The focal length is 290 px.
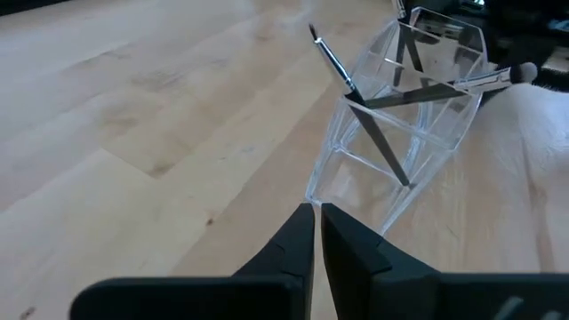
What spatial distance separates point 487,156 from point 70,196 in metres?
0.308

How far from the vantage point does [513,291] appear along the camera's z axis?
3.5cm

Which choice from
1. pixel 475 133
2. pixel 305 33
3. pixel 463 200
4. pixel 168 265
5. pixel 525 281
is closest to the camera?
pixel 525 281

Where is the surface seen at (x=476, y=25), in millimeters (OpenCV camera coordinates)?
(170, -124, 256)

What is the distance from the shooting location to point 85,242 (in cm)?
14.3

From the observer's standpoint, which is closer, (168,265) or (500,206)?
(168,265)

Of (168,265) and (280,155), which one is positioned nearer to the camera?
(168,265)

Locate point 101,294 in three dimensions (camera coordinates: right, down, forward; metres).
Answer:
(-0.023, 0.017, 0.036)

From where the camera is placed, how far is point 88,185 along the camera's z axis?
0.165 meters

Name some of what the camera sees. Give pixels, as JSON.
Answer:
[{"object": "clear tray", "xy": [418, 116]}]

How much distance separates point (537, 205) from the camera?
21.6cm

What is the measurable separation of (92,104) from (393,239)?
23.1 cm

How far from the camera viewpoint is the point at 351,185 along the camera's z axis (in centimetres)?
19.9

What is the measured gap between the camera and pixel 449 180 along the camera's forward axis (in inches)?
8.61

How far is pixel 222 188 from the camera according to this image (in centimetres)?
18.0

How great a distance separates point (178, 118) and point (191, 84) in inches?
1.89

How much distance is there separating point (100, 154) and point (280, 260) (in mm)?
169

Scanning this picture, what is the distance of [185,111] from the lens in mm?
223
